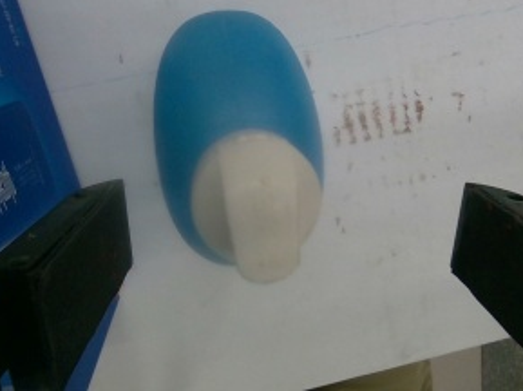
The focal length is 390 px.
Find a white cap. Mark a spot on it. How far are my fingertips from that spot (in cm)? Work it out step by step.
Where the fingertips would meet: at (287, 196), depth ≈ 11.2 cm
White cap: at (256, 200), depth ≈ 9.2 cm
Ahead = object depth − fingertip depth = 9.2 − 11.2 = -2.0 cm
Right of the fingertips ≈ -0.9 cm
Down from the fingertips ≈ 0.0 cm
Straight-line distance = √(ahead² + right² + down²) = √((-2.0)² + (-0.9)² + 0.0²) = 2.2 cm
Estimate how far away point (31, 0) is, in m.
0.240
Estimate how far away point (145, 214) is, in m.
0.287
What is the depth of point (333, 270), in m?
0.324
